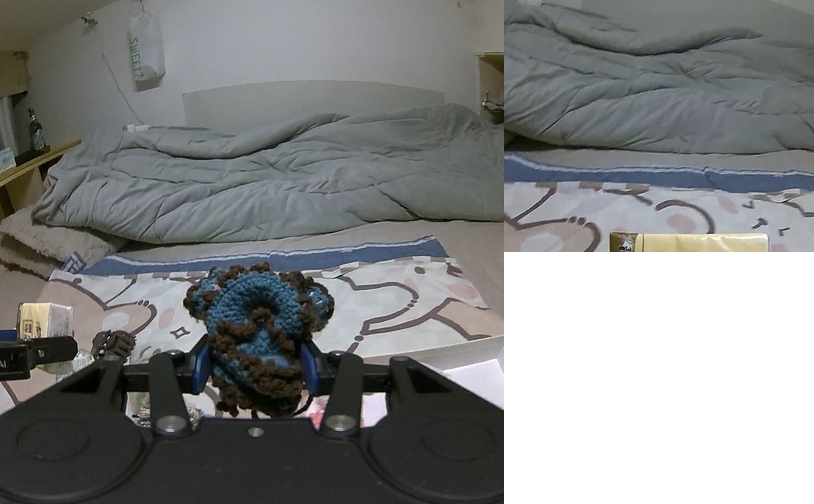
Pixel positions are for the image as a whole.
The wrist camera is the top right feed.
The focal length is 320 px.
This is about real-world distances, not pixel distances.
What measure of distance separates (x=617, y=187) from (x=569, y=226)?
0.114 m

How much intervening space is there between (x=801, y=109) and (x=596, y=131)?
543mm

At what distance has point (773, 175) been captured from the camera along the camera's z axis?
66.6 cm

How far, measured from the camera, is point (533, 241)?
0.417 metres

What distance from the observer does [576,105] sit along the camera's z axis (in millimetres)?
687

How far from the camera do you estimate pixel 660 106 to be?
0.741 metres

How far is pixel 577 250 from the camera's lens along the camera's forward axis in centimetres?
41.1

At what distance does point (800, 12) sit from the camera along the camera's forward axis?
119.3cm

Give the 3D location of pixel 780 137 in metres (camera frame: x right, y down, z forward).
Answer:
(0.317, 0.019, 0.790)

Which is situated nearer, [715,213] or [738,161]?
[715,213]

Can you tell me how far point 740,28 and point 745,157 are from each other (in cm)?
56.9

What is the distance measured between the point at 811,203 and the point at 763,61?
590mm

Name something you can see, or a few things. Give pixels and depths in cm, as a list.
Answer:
- grey duvet [669,95]: 77.0 cm

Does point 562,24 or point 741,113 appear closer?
point 741,113

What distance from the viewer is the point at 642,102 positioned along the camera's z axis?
0.738 meters

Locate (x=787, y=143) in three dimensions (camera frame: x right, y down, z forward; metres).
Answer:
(0.343, 0.037, 0.798)

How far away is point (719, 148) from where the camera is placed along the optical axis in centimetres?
74.7

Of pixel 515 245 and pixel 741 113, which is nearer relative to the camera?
pixel 515 245
